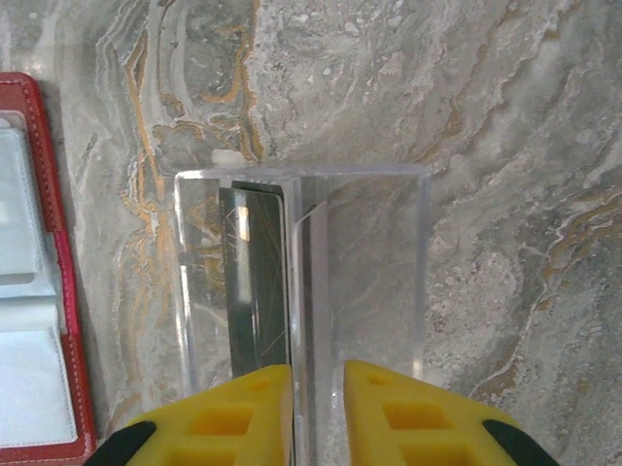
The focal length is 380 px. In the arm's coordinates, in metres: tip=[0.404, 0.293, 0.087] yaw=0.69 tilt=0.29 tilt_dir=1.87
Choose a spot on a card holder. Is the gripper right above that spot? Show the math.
Card holder: at (46, 415)
Spot straight below the gripper: (296, 289)
Gap right in the picture ~ -0.107 m
Gap up in the picture ~ -0.049 m
Picture right, in the arm's axes = (cos(yaw), sin(yaw)) = (cos(0.69), sin(0.69)) = (0.771, 0.637)
Picture up, in the arm's axes = (-sin(yaw), cos(yaw)) = (-0.637, 0.771)
Move = gap right * picture right + gap up * picture up = -0.107 * (0.771, 0.637) + (-0.049) * (-0.637, 0.771) = (-0.051, -0.106) m
New position = tip + move = (0.404, 0.293) + (-0.051, -0.106) = (0.353, 0.187) m
Length of the move = sqrt((-0.051)**2 + (-0.106)**2) = 0.118 m
Lined up (within 0.02 m)? 0.118 >= 0.02, so no
